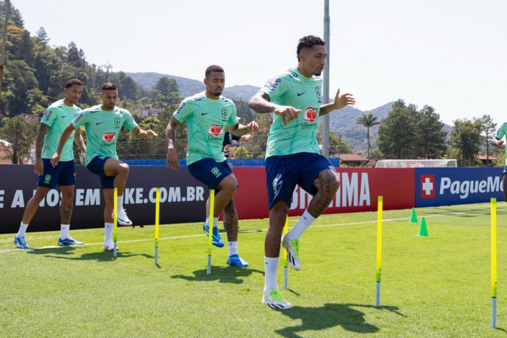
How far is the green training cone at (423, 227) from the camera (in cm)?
900.8
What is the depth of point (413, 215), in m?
11.922
